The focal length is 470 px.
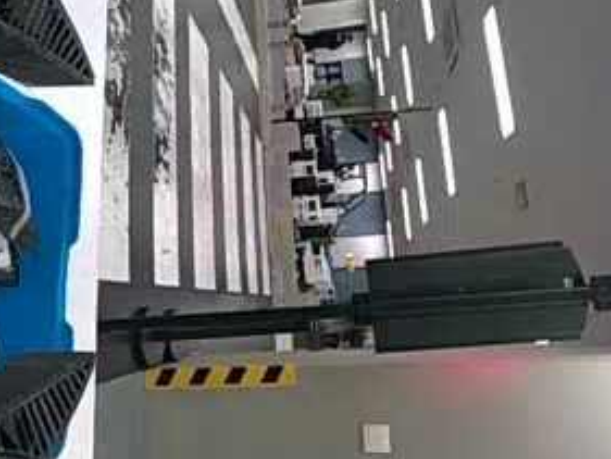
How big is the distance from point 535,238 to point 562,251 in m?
2.624

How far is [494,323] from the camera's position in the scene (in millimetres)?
1703

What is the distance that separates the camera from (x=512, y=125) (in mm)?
4345

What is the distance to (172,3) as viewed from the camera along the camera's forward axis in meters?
3.357

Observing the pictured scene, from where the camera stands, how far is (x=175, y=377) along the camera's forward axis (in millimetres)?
2433

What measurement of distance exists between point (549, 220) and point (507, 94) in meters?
1.260

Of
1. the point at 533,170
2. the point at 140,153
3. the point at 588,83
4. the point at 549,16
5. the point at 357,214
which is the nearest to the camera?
the point at 140,153

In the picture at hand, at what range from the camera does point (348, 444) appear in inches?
90.34

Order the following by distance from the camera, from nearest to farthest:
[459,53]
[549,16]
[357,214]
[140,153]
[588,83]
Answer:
[140,153] → [588,83] → [549,16] → [459,53] → [357,214]

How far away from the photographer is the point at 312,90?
26.073ft

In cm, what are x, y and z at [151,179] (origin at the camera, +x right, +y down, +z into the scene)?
(-91.9, -29.7, 273.0)

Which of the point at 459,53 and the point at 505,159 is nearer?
the point at 505,159

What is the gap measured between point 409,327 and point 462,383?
30.46 inches

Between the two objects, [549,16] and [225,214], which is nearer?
[549,16]

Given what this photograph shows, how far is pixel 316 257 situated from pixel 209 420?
6444 mm

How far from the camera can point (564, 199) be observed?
360.5 cm

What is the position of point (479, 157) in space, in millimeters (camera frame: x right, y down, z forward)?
(1897, -795, 5340)

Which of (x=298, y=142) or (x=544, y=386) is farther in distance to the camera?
(x=298, y=142)

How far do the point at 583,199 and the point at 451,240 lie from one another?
3505 millimetres

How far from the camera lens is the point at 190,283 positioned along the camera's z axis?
328.7 centimetres

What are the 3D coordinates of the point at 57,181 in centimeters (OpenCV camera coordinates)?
(-25.3, -4.9, 45.9)

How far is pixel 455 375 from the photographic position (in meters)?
2.296

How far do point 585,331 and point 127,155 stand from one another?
3.161 meters
